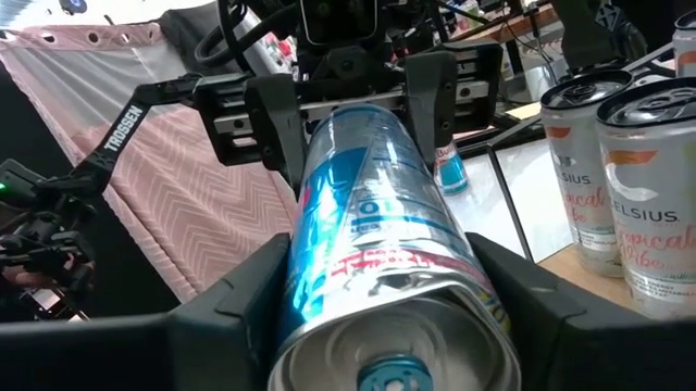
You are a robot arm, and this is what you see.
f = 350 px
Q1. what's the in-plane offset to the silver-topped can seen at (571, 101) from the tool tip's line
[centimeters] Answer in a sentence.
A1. The horizontal and vertical correction to target the silver-topped can seen at (571, 101) is 14.6 cm to the right and 3.0 cm up.

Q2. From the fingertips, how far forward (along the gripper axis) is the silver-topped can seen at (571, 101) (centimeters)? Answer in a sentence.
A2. The silver-topped can seen at (571, 101) lies ahead of the gripper tips, along the gripper axis, by 15.6 cm.

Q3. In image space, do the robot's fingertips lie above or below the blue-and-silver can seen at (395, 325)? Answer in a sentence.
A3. The robot's fingertips appear above the blue-and-silver can seen at (395, 325) in the picture.

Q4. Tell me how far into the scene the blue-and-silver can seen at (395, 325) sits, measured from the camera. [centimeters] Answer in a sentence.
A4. The image puts the blue-and-silver can seen at (395, 325) at a depth of 6.8 cm.

